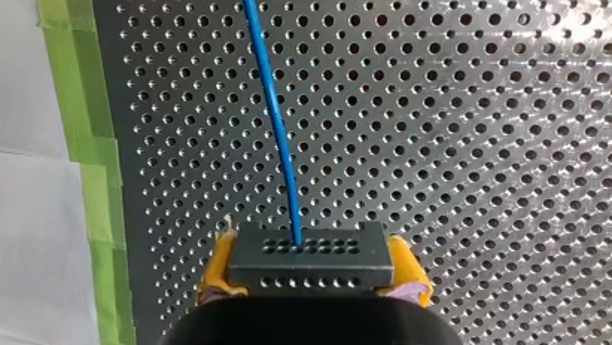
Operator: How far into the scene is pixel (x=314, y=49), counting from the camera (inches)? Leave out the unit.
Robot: 14.0
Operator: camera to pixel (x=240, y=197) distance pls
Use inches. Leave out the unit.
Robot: 16.1
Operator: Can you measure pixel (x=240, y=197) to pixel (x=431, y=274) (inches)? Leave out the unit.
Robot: 7.4
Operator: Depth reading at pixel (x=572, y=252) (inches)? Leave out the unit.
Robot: 14.8
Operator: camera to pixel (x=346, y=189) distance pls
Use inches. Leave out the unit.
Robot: 15.4
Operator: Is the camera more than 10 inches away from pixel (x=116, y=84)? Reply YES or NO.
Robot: YES
